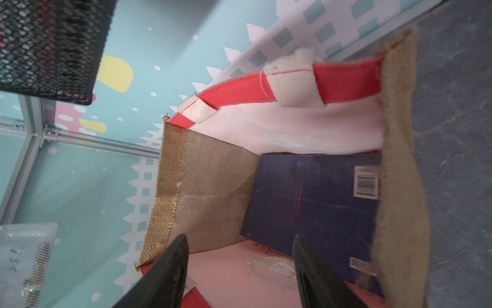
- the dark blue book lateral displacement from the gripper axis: Right 9.5 centimeters
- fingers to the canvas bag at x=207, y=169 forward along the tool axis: 16.0 centimeters
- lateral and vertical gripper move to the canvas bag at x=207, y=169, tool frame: Left 5.4 centimeters, down 5.5 centimeters
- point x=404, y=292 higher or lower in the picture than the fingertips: Lower
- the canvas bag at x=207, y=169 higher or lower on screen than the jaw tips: Higher
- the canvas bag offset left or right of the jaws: Left 5.4 centimeters
